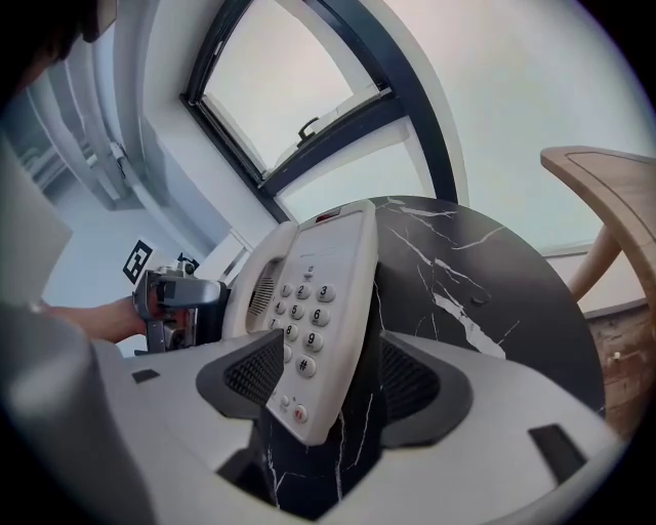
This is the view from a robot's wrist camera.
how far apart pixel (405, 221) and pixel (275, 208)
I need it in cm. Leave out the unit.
92.2
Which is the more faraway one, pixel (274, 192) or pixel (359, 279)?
pixel (274, 192)
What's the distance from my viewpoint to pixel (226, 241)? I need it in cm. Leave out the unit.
67.6
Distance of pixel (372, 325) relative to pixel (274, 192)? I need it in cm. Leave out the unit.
95.7
